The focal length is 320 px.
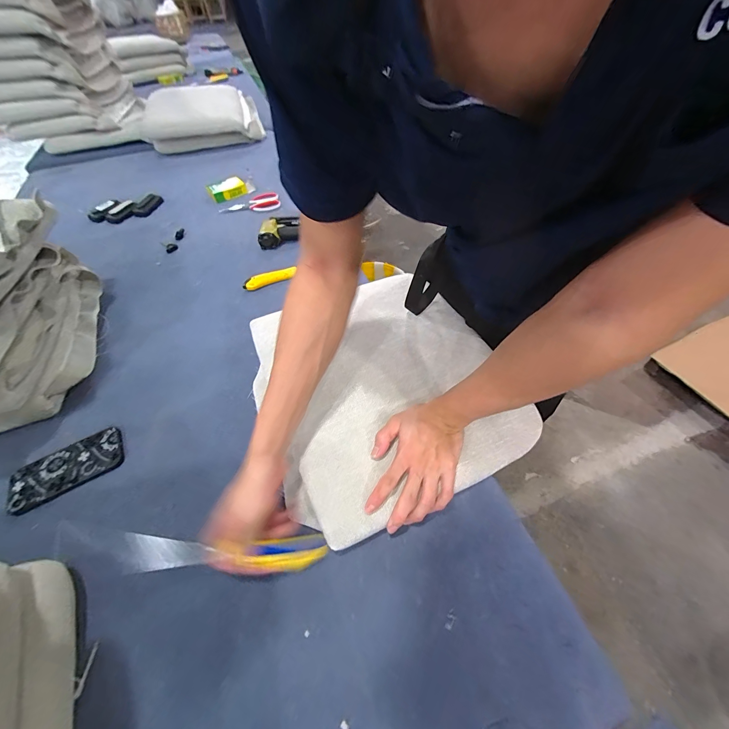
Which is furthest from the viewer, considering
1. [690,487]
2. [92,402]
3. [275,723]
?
[690,487]

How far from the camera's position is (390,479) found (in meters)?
0.430

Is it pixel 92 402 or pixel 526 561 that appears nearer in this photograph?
pixel 526 561

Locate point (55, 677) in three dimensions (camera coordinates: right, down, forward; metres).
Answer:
(-0.344, 0.348, 0.360)

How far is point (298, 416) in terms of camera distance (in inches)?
16.93

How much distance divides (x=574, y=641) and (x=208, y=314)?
2.789 feet

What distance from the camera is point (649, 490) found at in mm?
1193

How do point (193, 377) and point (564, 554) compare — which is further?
point (564, 554)

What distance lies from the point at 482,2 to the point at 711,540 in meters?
1.628

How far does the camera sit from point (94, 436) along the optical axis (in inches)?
21.98

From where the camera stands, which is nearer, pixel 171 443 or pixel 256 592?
pixel 256 592

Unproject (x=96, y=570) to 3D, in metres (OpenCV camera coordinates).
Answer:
(-0.354, 0.272, 0.426)

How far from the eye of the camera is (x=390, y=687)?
35.8 cm

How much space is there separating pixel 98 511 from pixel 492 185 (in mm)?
642

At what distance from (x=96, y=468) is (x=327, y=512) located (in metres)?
0.398

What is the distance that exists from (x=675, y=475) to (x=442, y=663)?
1.386m

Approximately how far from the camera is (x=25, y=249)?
58.2 cm

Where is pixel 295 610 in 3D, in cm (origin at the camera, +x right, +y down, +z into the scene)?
(-8.7, 30.8, 40.5)

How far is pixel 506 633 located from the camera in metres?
0.380

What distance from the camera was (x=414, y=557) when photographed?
43.4 centimetres

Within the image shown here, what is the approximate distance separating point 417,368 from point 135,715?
54.6cm

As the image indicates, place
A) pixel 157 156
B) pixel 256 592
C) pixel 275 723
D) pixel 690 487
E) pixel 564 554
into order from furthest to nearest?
pixel 157 156, pixel 690 487, pixel 564 554, pixel 256 592, pixel 275 723

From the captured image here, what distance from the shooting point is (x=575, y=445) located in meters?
1.297
